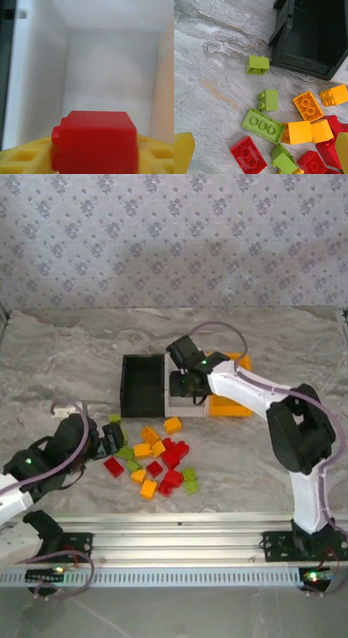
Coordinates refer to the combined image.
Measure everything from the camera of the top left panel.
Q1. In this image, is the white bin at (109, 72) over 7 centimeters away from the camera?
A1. yes

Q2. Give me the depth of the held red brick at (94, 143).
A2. 6.6 centimeters

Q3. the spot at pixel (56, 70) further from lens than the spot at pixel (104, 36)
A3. no

